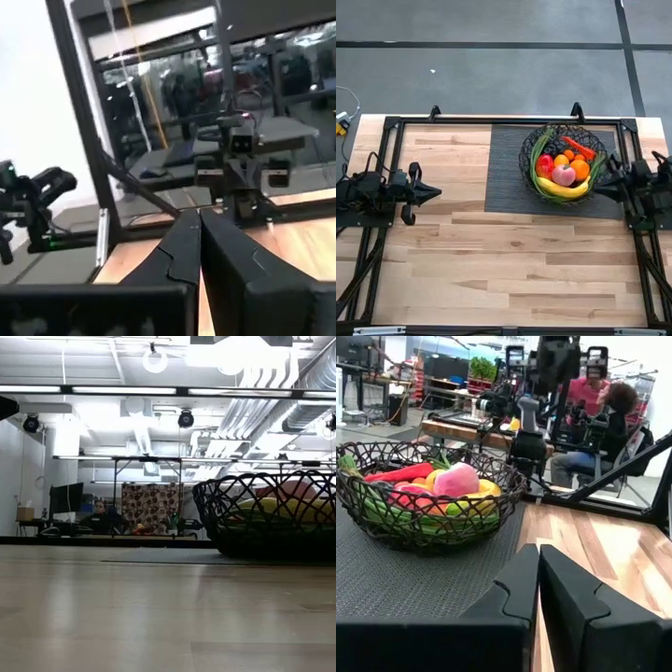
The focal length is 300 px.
Prompt: camera to pixel (x=622, y=400) distance pls
Response: 2.19 m.

Prompt: Length of the straight line joining pixel (x=353, y=418) and pixel (x=622, y=400)?
Response: 4.65 m.

Prompt: Compared with pixel (x=443, y=373), is pixel (x=529, y=518) closer to the camera? Yes or no?
Response: Yes.

Prompt: Tell me the distance between pixel (x=529, y=518) and pixel (x=441, y=354).
Response: 5.36 m.

